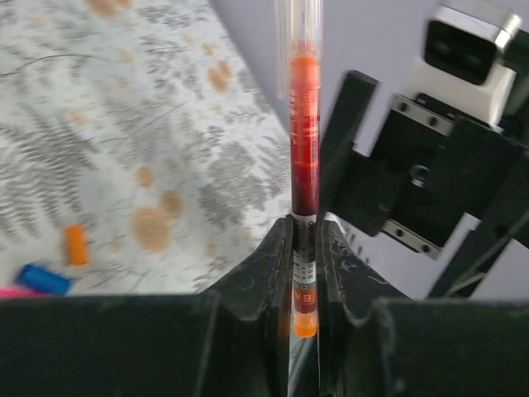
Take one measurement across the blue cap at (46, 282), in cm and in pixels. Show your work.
Real size: about 3.2 cm
Edges: (21, 271), (66, 291)
Size in the image = sqrt((66 - 21)^2 + (291 - 271)^2) = 49 px
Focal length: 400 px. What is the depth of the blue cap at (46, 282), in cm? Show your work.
Depth = focal length * real size / size in the image = 400 * 3.2 / 49 = 26.1 cm
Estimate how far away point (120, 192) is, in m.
0.37
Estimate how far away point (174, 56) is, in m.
0.52
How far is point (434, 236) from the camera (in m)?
0.27
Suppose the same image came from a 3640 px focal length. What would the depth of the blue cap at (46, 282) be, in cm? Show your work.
Depth = focal length * real size / size in the image = 3640 * 3.2 / 49 = 237.7 cm
